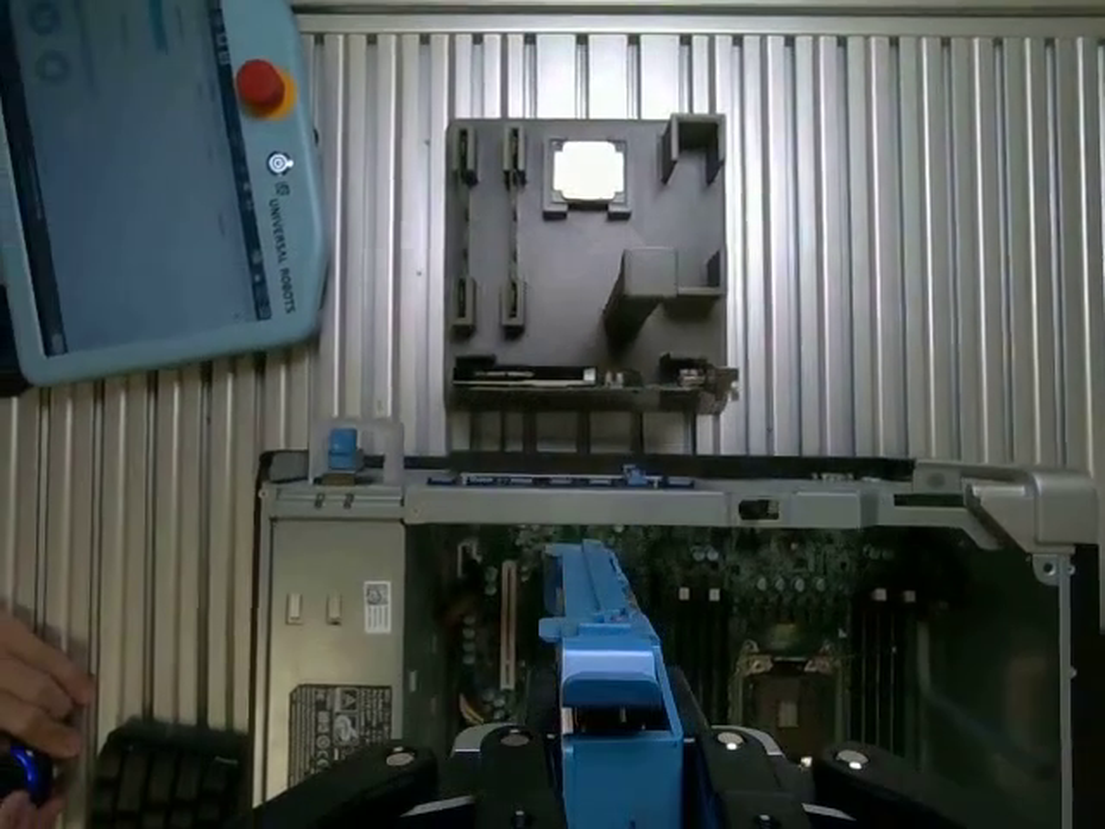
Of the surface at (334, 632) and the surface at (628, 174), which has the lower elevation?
surface at (628, 174)
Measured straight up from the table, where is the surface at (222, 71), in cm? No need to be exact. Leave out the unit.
4
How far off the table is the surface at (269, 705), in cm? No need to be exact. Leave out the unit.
16
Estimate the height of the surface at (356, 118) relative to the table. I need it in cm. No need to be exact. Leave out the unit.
0
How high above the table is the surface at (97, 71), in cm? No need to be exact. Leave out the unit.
3
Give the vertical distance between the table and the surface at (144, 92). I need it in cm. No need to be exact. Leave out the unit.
4
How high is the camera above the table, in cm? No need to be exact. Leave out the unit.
50
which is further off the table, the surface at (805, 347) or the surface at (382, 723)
surface at (382, 723)
